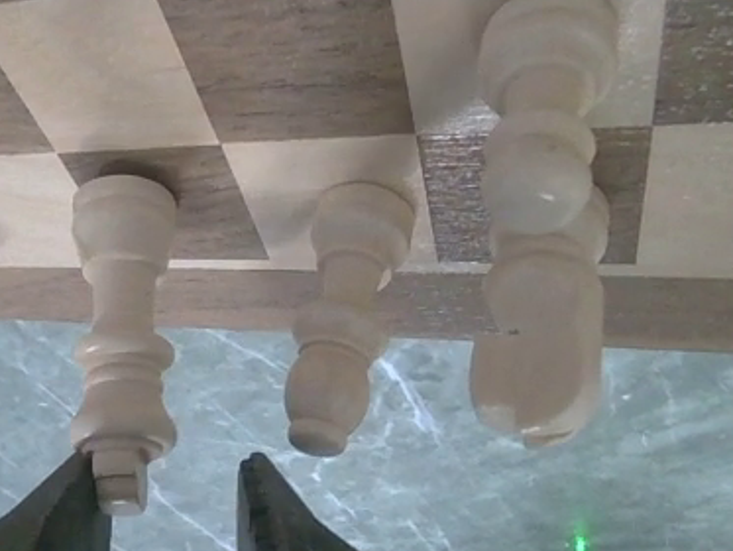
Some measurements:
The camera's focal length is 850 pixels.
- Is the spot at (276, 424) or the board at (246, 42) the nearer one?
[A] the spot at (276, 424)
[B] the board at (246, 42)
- B
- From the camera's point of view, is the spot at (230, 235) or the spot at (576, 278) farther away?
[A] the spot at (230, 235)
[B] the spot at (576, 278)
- A
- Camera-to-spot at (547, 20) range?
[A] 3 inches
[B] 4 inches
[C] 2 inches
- B
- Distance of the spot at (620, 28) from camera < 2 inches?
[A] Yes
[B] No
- B
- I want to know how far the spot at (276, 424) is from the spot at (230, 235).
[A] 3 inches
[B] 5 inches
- B
